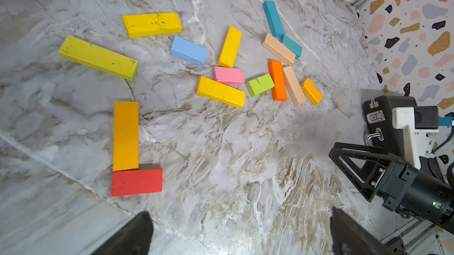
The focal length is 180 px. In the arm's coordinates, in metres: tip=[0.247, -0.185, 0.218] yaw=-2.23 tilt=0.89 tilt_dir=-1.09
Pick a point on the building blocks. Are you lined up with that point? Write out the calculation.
Building blocks: pixel (221, 90)
Going straight down, the gripper lands at: (177, 194)
Error right in the picture ≈ 0.058 m
Error up in the picture ≈ 0.168 m
Picture right, in the arm's axes = (cos(yaw), sin(yaw)) = (cos(-2.23), sin(-2.23)) = (-0.612, -0.790)
Picture up, in the arm's axes = (-sin(yaw), cos(yaw)) = (0.790, -0.612)
Move = error right × picture right + error up × picture up = 0.058 × (-0.612, -0.790) + 0.168 × (0.790, -0.612) = (0.097, -0.149) m
Target = tip + move = (0.247, -0.185) + (0.097, -0.149) = (0.344, -0.334) m
Distance to move = √(0.097² + (-0.149)²) = 0.178 m
Lined up (within 0.02 m)? 0.178 ≥ 0.02, so no
